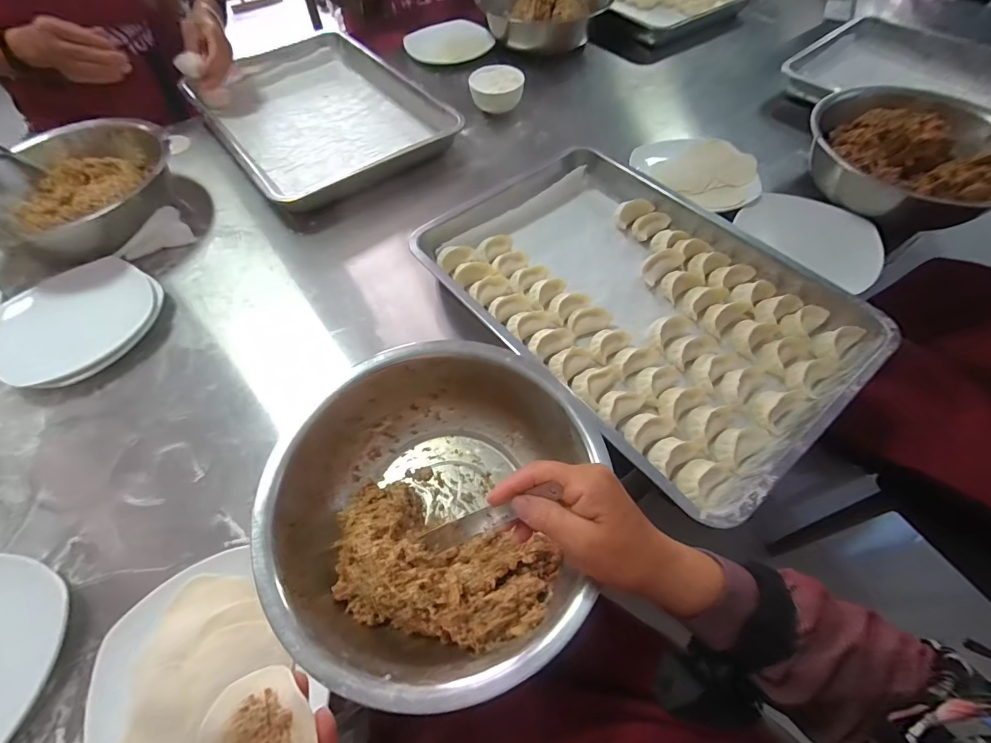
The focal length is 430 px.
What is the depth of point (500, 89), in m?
0.752
